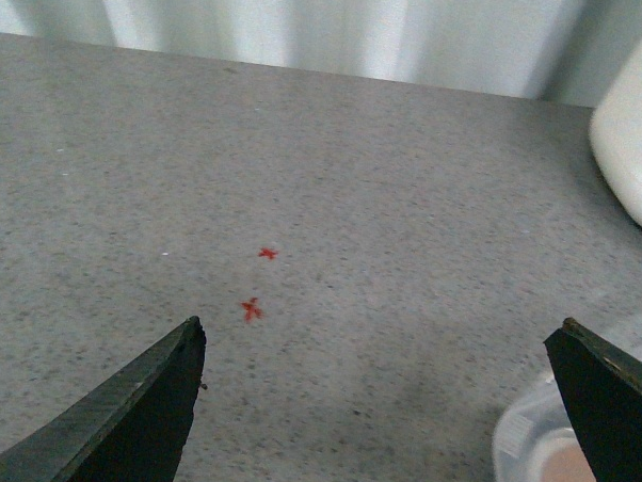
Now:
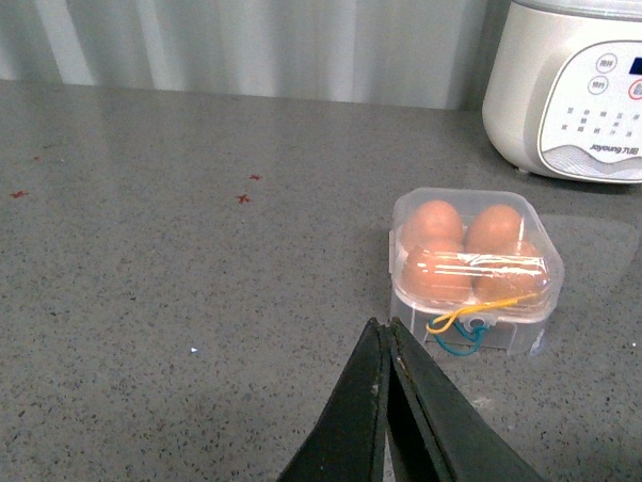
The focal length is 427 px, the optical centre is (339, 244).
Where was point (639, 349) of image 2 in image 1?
out of view
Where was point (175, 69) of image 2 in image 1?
[146, 21]
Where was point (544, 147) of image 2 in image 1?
out of view
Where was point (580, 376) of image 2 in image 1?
out of view
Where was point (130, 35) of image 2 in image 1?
out of view
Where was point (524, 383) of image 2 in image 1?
out of view
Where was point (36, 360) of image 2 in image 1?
out of view
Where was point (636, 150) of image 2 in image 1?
out of view
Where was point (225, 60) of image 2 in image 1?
[217, 12]
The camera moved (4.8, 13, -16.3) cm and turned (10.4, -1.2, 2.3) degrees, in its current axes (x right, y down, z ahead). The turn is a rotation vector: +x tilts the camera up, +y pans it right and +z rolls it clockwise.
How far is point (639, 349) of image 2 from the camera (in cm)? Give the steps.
In image 1: out of view, so can't triangulate
Depth ~ 27.3 cm
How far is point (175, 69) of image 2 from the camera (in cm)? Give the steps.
In image 1: (146, 21)
Lens distortion: small
With the camera's turn undone = (146, 21) rotated by (-10.4, 1.2, -2.3) degrees = (163, 120)
Shift in y = 120 - 69 = 51 px
Pixels from centre = 120 - 244 = -124 px
Depth = (focal length * move down - pixels from centre * move ahead) / shift = (427 * 13 - (-124) * (-16.3)) / 51 = (5551 - 2021.2) / 51 = 3529.8 / 51 = 69.2 cm
